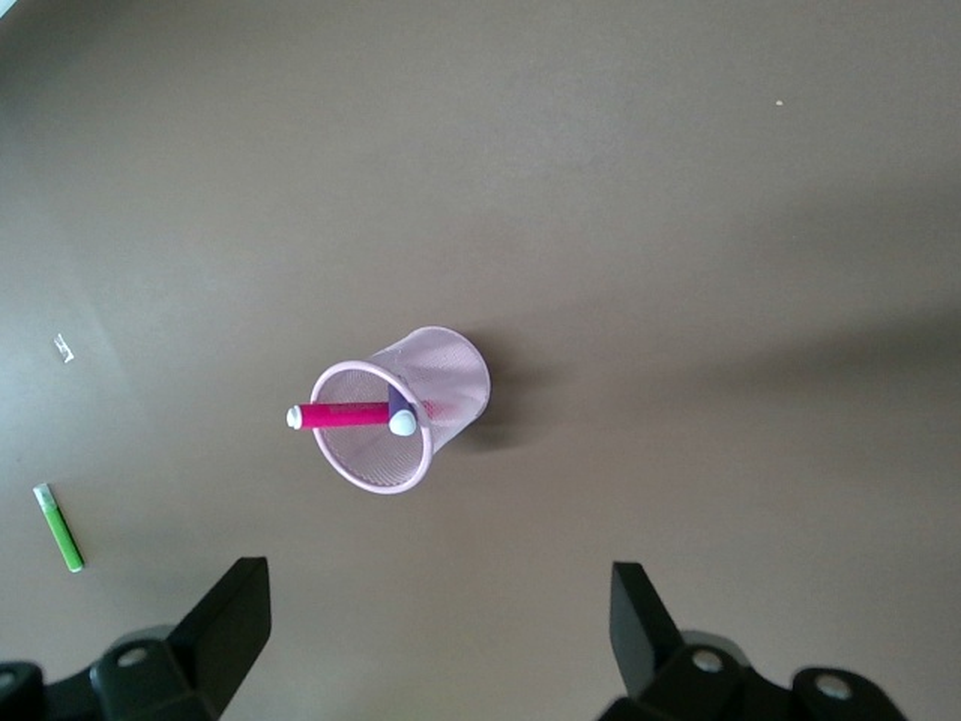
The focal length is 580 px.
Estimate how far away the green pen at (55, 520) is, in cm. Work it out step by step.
True size ≈ 12.9 cm
Edges: (40, 486), (78, 571)
Apparent size = √((78 - 40)² + (571 - 486)²) = 93 px
Distance from the camera = focal length × true size / apparent size = 580 × 12.9 / 93 = 80.5 cm
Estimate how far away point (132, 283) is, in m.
0.564
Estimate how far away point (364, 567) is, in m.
0.554
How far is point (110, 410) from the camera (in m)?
0.651
